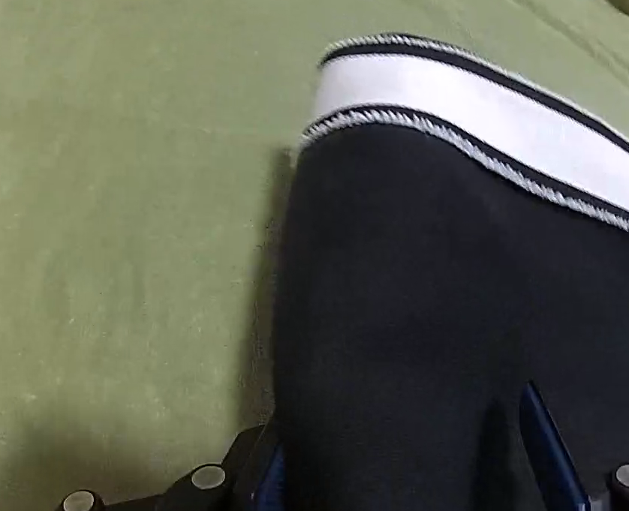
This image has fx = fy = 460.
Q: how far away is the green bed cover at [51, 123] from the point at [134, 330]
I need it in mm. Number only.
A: 116
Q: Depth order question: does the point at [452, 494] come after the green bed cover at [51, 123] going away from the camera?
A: no
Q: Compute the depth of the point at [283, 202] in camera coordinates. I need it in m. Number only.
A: 0.197
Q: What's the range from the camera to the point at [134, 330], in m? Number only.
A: 0.156
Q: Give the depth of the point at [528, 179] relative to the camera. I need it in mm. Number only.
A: 155
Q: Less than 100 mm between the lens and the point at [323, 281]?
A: no
